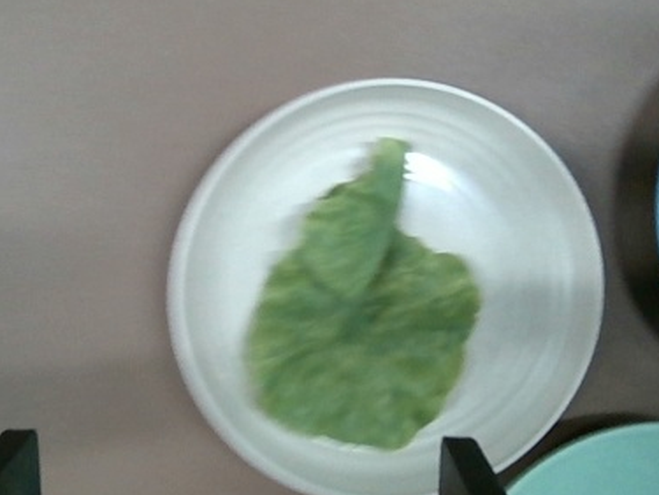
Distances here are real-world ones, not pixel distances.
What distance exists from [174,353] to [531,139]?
19.6cm

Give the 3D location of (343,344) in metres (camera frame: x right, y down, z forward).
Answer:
(0.006, 0.046, 0.328)

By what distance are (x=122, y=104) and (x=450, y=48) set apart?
159 mm

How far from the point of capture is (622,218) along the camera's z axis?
34.6cm

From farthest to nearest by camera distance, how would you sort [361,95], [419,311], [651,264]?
1. [651,264]
2. [419,311]
3. [361,95]

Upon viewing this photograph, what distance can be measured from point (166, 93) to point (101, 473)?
0.623ft

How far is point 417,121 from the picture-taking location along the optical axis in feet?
1.032

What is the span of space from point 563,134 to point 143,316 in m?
0.223

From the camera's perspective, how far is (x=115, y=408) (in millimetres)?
333

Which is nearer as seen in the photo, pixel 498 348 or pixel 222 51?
pixel 222 51

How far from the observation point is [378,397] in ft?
1.088

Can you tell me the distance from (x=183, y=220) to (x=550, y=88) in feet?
0.619

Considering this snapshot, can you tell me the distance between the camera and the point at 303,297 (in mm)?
323

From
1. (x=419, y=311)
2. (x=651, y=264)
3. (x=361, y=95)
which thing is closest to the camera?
(x=361, y=95)

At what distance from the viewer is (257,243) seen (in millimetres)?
321

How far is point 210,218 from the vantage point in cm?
30.5

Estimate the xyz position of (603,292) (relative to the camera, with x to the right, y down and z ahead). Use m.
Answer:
(0.125, 0.020, 0.323)

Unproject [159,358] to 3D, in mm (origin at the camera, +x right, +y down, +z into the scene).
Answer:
(-84, 54, 332)

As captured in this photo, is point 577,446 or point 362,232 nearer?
point 362,232

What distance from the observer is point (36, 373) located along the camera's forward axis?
32.6 centimetres

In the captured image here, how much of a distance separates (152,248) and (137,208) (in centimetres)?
2.1

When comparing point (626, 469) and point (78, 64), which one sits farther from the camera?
point (626, 469)

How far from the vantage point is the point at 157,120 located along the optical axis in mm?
316
